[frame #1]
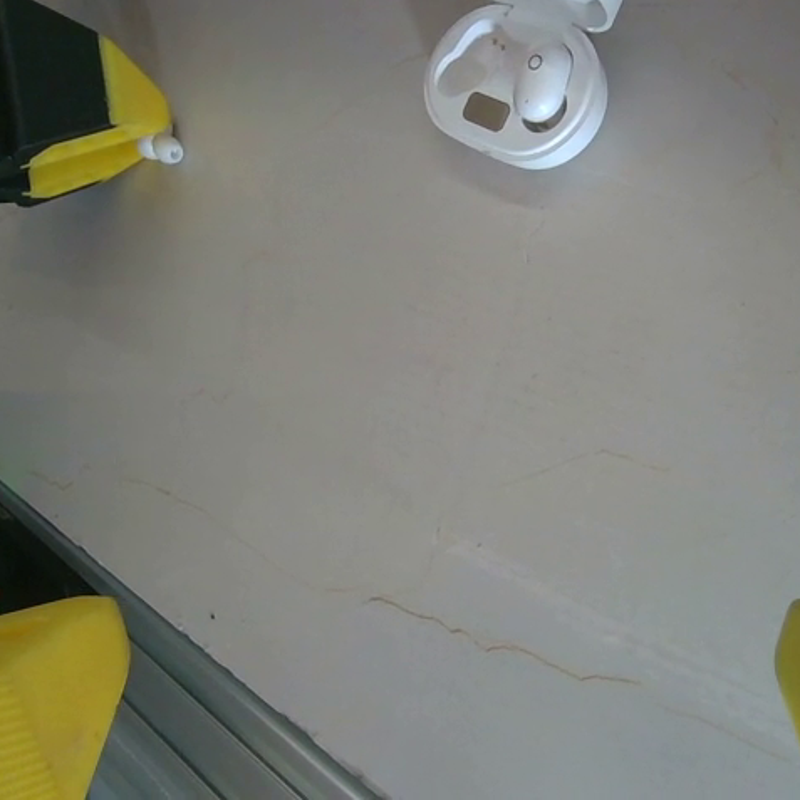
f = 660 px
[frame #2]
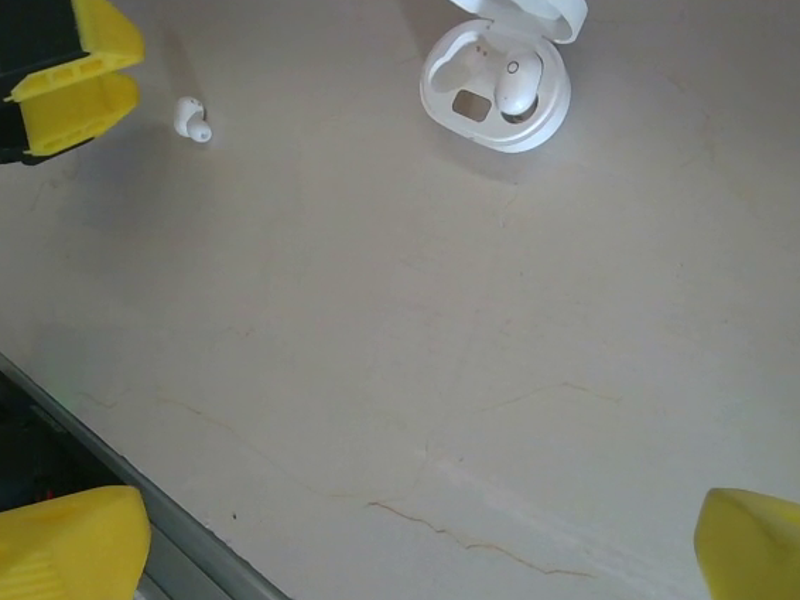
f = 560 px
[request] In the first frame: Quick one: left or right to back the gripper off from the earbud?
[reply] Left.
